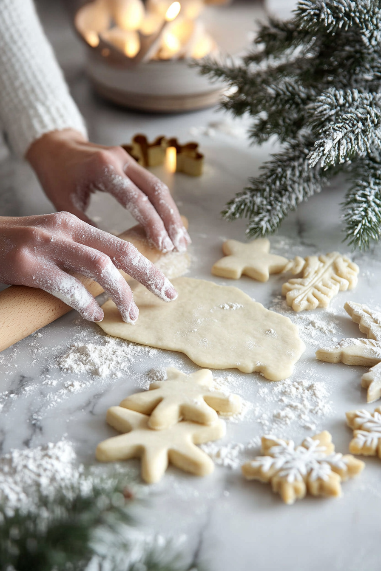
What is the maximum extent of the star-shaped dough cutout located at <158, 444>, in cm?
7.8

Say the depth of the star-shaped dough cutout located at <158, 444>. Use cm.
49.4

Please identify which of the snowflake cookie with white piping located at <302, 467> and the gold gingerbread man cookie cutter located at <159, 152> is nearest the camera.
snowflake cookie with white piping

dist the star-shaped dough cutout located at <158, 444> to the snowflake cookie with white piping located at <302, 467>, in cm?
9.3

